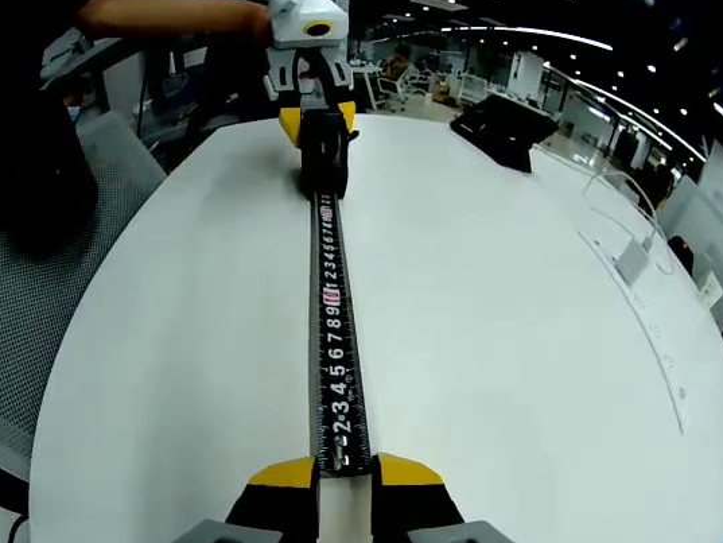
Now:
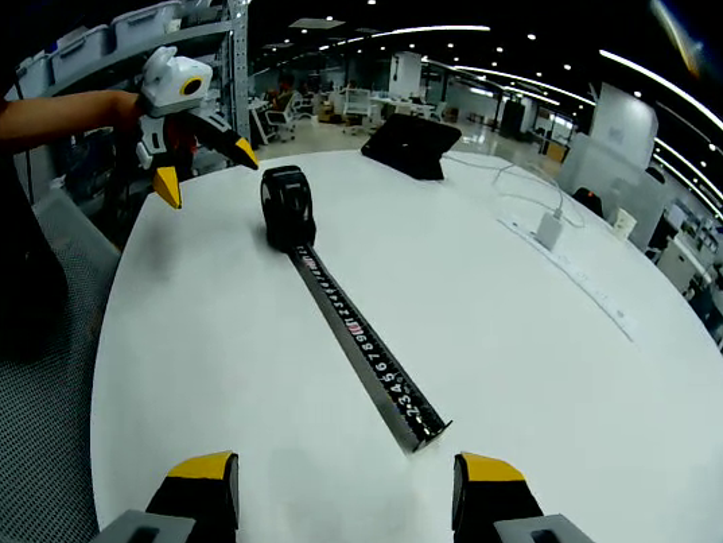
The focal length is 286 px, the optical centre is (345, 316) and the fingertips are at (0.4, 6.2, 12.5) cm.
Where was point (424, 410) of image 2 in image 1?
[356, 431]
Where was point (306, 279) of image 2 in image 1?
[313, 230]
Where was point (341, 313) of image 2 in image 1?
[326, 275]
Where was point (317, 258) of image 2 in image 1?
[337, 211]
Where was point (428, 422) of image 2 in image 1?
[354, 449]
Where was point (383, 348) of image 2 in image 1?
[351, 331]
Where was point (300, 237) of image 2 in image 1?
[328, 185]
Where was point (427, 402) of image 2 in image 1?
[363, 422]
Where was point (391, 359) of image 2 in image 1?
[353, 348]
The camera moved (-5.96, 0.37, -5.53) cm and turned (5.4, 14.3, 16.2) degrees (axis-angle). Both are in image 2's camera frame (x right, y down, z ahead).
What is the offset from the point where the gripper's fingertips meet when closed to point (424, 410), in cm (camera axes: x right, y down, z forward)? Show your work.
Match in image 1: (356, 431)
Lens distortion: small
With the camera's turn undone = (356, 431) rotated by (-5.4, -14.3, -16.2) degrees = (321, 467)
Parallax in x = 321 - 424 = -103 px
Pixels from centre = 321 - 345 = -24 px
Depth = (focal length · move right - pixels from centre · move ahead) / parallax = (286 · (-5.96) - (-24) · (-5.53)) / (-103) = (-1704.56 - 132.72) / (-103) = -1837.28 / (-103) = 17.8 cm
Right of the camera ≈ 5.2 cm
Down from the camera ≈ 6.3 cm
From the fingertips = (right, down, depth) - fingertips = (5.2, 6.3, 17.8) - (0.4, 6.2, 12.5) = (4.8, 0.1, 5.3) cm
Is that point where the fingertips would close? no
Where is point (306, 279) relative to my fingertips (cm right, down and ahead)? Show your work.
Match in image 1: (313, 230)
Lens distortion: small
With the camera's turn undone = (313, 230) rotated by (-5.4, -14.3, -16.2) degrees = (219, 277)
Parallax in x = 219 - 306 = -87 px
Pixels from centre = 219 - 345 = -126 px
Depth = (focal length · move right - pixels from centre · move ahead) / parallax = (286 · (-5.96) - (-126) · (-5.53)) / (-87) = (-1704.56 - 696.78) / (-87) = -2401.34 / (-87) = 27.6 cm
Right of the camera = (x - centre x) · depth / focal length = (306 - 345) · 27.6 / 286 = -3.8 cm
Down from the camera = (y - centre y) · depth / focal length = (279 - 316) · 27.6 / 286 = -3.6 cm
From the fingertips = (right, down, depth) - fingertips = (-3.8, -3.6, 27.6) - (0.4, 6.2, 12.5) = (-4.2, -9.8, 15.1) cm
Is that point where the fingertips would close? no
